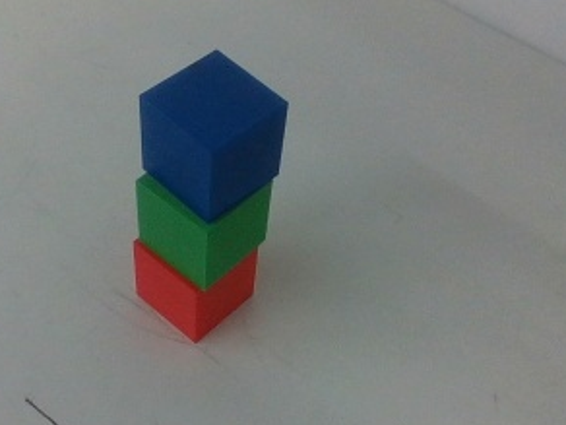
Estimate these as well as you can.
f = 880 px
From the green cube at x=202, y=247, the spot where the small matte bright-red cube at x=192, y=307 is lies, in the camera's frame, 0.006 metres left, 0.032 metres down and 0.048 metres forward.
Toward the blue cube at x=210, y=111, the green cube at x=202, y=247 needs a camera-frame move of 0.004 metres right, 0.059 metres up and 0.045 metres back.
